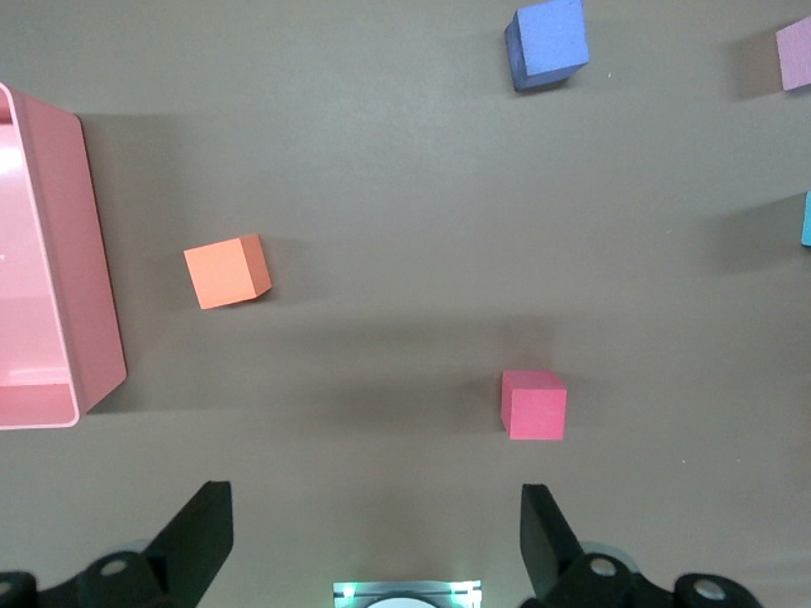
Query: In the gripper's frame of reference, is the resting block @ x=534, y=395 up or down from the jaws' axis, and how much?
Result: Down by 0.059 meters.
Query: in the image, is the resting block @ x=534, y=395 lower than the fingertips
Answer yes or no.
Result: No.
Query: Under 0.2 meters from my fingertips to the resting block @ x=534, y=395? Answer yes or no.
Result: No.
